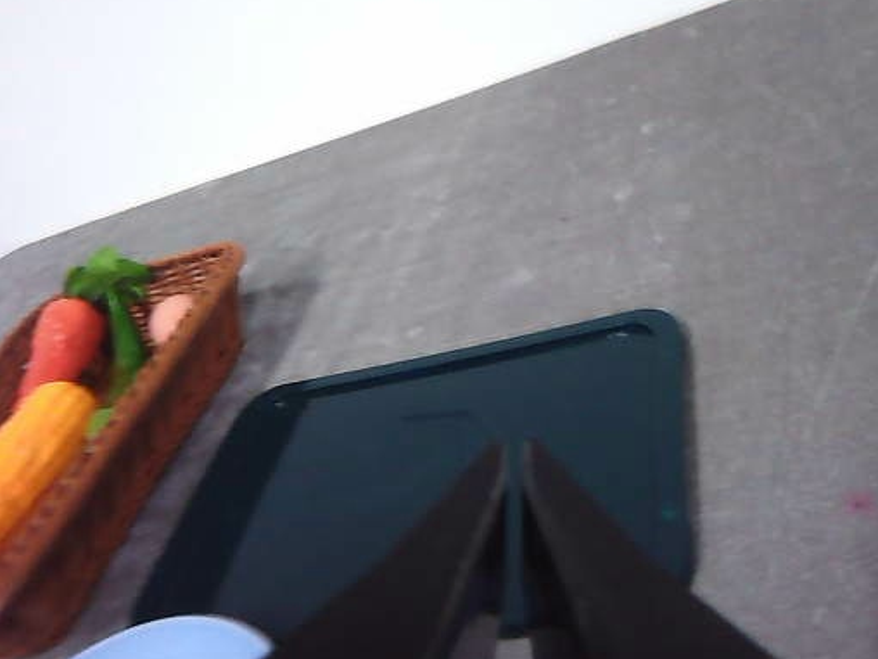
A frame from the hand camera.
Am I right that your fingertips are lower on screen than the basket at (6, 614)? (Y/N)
N.
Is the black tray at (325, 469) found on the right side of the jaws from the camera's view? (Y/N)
N.
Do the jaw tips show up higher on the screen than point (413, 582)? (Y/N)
Y.
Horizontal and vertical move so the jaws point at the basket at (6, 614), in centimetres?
Getting the TCP in line with the basket takes 22.8 centimetres to the left and 19.7 centimetres down.
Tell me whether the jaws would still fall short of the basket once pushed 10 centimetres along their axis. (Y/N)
Y.
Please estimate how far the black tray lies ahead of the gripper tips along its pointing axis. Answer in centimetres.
Moving straight along its axis, the tool tip reaches the level of the black tray after 23.7 centimetres.
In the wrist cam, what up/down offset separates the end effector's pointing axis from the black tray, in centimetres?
The tool-frame vertical offset from the gripper line to the black tray comes out to 16.8 centimetres down.
